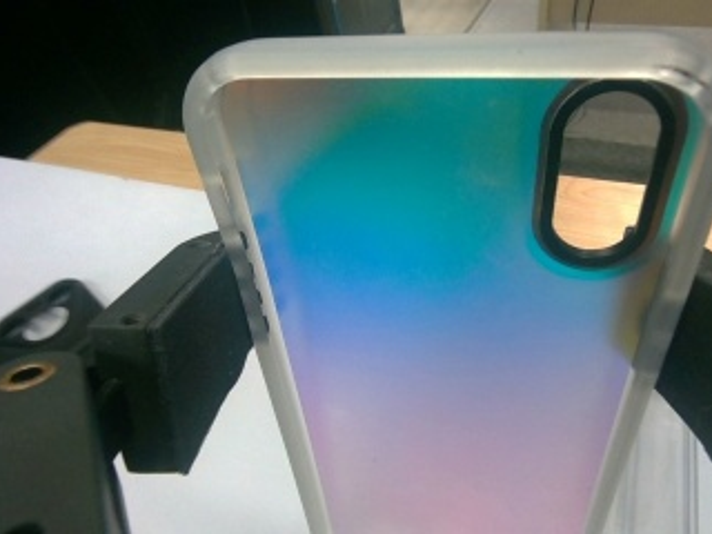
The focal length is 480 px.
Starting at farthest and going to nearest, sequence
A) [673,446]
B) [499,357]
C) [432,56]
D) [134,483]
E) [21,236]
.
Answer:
[21,236]
[134,483]
[673,446]
[499,357]
[432,56]

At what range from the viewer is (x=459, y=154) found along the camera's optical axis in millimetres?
69

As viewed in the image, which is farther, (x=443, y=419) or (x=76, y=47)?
(x=76, y=47)

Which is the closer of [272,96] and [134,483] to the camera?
[272,96]

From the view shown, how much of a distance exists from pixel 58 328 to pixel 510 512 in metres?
0.34

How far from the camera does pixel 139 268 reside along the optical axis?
0.39 meters

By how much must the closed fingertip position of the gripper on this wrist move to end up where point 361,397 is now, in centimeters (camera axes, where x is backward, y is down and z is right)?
(1.0, 1.9, -1.7)

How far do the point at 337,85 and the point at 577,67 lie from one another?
1.26 inches

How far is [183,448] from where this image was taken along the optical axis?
77mm

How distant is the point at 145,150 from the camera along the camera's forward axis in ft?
1.82

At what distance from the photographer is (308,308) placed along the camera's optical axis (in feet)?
0.30

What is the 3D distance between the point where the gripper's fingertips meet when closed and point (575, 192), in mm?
316

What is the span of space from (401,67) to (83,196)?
1.603 feet

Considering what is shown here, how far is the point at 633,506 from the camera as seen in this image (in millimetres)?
202

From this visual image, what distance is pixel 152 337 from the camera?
0.230ft

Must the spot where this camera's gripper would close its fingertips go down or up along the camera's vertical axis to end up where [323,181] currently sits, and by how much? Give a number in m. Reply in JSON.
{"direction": "up", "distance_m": 0.022}

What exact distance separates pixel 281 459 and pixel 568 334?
8.36 inches

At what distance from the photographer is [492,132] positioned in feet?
0.22

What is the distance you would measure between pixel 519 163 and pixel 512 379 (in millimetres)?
44

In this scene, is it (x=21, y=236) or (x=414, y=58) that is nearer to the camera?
(x=414, y=58)

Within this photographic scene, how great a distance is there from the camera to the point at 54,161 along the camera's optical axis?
1.892 ft

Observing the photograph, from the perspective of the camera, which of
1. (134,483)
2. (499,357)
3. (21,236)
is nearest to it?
(499,357)

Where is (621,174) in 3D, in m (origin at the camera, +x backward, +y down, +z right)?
(-1.292, -0.259, 0.746)

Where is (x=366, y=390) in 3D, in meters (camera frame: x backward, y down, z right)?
(-0.100, 0.026, 0.002)

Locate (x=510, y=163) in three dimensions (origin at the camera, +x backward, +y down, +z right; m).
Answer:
(-0.068, -0.015, 0.023)

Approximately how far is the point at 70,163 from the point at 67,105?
929 millimetres

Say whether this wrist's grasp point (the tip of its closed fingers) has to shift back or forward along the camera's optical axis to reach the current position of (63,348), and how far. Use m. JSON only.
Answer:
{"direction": "forward", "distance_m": 0.224}
